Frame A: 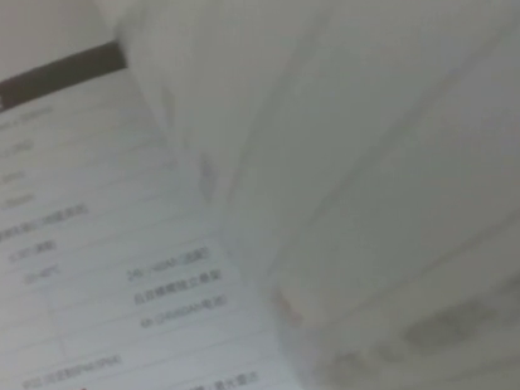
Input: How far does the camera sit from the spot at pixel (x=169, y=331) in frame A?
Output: 22.9cm
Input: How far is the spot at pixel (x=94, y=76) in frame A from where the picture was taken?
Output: 23.6cm
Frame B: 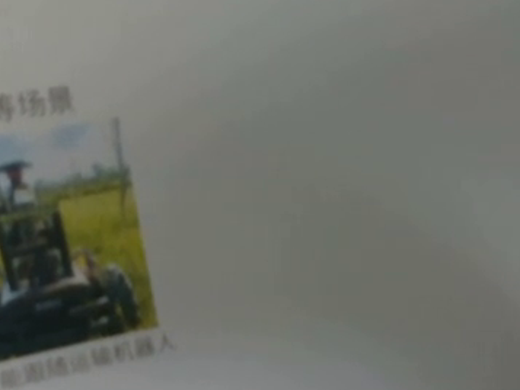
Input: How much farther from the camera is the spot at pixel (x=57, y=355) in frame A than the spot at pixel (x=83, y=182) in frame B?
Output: 11.9cm
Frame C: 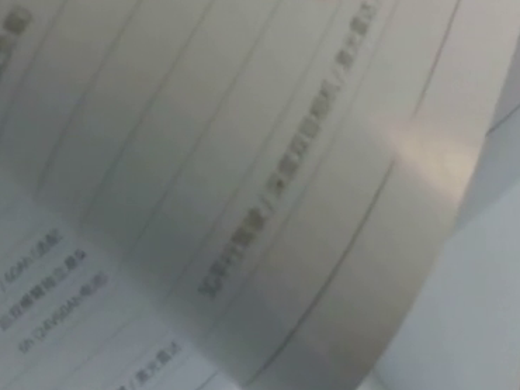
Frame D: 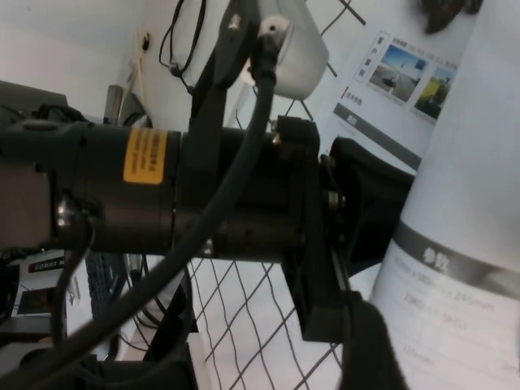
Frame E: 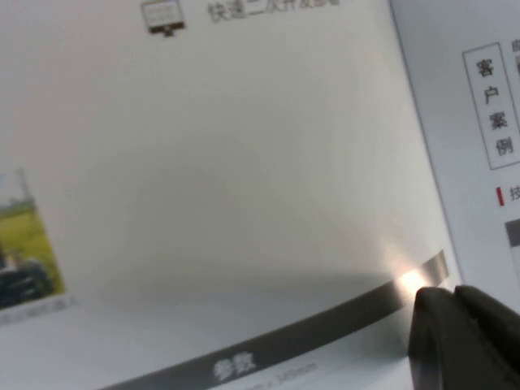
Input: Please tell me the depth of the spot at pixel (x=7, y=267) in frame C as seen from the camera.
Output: 21.0cm
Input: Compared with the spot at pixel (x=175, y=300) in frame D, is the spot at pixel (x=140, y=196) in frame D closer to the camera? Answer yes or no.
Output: yes
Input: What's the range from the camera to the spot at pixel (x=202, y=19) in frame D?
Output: 59.5cm
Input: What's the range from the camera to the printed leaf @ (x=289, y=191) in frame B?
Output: 12.3cm
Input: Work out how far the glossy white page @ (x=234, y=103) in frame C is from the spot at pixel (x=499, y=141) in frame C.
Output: 12.1cm
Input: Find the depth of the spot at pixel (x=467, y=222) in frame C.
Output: 24.0cm
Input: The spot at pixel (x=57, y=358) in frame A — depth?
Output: 23.5cm
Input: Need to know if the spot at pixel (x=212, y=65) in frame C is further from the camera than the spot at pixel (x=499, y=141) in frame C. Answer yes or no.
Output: no
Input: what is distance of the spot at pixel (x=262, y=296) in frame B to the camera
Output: 12.2cm
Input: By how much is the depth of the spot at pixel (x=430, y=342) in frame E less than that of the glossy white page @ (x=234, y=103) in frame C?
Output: 2.8cm
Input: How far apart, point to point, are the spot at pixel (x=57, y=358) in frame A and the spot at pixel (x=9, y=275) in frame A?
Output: 3.1cm
